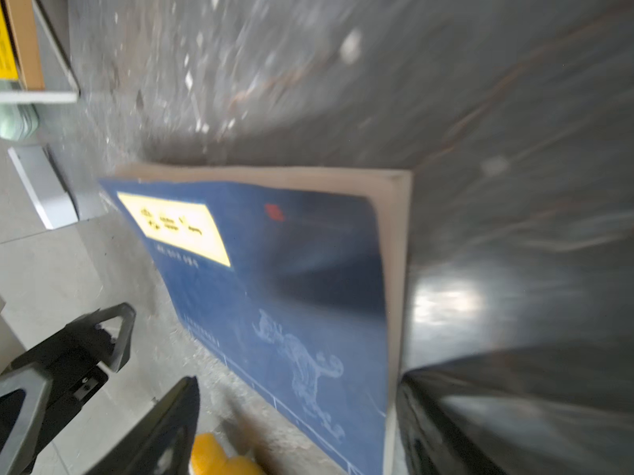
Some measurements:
Q: The spot at pixel (373, 41) is how far from the camera? Report lengths in mm. Return JSON.
A: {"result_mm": 68}
Q: The spot at pixel (555, 190) is how far from the camera? Report lengths in mm. Return JSON.
A: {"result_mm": 57}
Q: The spot at pixel (565, 384) is how far from the camera? Report lengths in mm. Return JSON.
A: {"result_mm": 67}
Q: The spot at pixel (68, 439) is how far from the camera? Report lengths in mm. Return JSON.
A: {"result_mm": 518}
Q: The spot at pixel (563, 433) is how far from the camera? Report lengths in mm. Return JSON.
A: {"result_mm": 71}
Q: The spot at pixel (227, 54) is how far from the camera? Report lengths in mm. Return JSON.
A: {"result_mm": 99}
Q: How far away from the viewer does the spot at pixel (361, 65) sit? Report lengths in mm. Return JSON.
A: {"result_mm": 71}
